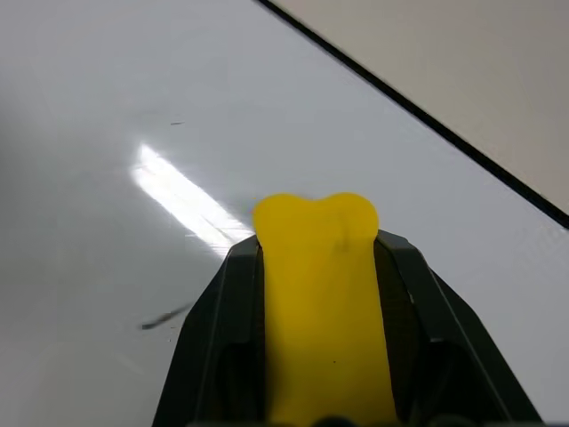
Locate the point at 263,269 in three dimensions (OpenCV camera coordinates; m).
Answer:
(-0.004, 0.014, 0.085)

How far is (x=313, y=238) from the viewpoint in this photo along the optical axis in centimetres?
8.9

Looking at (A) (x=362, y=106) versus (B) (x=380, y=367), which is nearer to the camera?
(B) (x=380, y=367)

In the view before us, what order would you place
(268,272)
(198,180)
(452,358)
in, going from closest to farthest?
1. (452,358)
2. (268,272)
3. (198,180)

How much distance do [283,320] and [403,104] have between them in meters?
0.098

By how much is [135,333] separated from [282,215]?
0.188ft

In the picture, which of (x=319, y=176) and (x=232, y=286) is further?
(x=319, y=176)

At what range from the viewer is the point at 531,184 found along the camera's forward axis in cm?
12.9

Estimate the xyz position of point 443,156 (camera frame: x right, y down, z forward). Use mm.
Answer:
(60, -21, 129)

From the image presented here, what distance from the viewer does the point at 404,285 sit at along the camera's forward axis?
7.1 centimetres

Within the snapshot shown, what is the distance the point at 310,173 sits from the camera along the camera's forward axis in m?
0.124

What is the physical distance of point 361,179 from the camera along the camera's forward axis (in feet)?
0.409

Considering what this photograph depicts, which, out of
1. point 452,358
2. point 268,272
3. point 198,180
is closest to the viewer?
point 452,358

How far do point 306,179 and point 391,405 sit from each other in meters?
0.074

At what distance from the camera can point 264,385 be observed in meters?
0.070

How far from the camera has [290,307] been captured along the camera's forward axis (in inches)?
3.19

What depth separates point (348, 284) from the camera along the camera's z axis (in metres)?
0.085

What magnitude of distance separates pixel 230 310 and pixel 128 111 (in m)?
0.094

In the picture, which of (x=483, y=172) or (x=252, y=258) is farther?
(x=483, y=172)

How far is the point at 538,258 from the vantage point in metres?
0.122

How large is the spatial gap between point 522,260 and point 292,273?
0.292 feet

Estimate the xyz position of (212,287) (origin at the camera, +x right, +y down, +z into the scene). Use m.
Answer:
(-0.014, 0.016, 0.074)
